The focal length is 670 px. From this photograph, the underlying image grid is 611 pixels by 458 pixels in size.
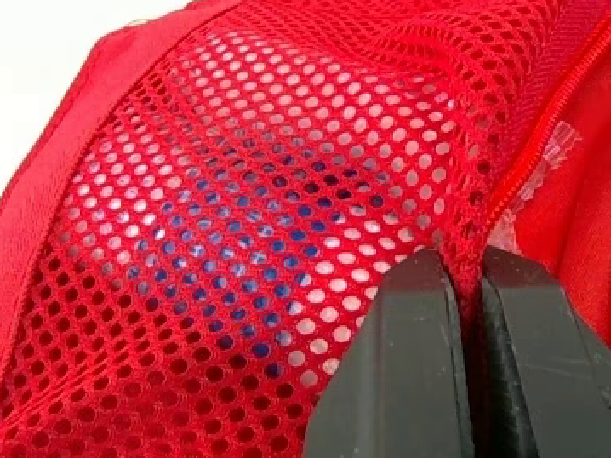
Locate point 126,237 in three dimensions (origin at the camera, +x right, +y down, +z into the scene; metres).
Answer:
(-0.031, 0.001, 0.124)

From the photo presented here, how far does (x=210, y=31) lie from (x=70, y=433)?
0.092 metres

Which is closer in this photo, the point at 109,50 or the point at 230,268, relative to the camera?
the point at 230,268

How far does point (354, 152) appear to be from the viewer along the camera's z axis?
117mm

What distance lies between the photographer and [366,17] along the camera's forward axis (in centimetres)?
15.3

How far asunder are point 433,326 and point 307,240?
0.044 m

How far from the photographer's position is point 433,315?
0.231ft

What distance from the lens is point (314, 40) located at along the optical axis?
14.7 centimetres

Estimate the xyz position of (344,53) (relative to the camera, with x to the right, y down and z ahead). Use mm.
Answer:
(8, -37, 139)

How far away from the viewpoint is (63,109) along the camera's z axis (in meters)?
0.178

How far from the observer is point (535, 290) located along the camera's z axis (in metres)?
0.075

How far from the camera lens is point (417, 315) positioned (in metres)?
0.071

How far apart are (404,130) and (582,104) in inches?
1.56

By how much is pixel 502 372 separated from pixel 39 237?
0.323ft

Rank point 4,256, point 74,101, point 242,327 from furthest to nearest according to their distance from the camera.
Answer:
point 74,101
point 4,256
point 242,327

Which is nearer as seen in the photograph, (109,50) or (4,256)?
(4,256)

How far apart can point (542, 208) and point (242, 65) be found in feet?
0.224

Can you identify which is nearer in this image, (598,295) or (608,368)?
(608,368)

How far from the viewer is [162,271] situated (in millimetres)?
117

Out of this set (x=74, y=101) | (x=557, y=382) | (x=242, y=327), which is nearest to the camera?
(x=557, y=382)

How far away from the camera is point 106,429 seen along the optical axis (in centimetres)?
10.2

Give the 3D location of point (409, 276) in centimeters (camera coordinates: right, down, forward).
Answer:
(1.3, 0.6, 8.4)
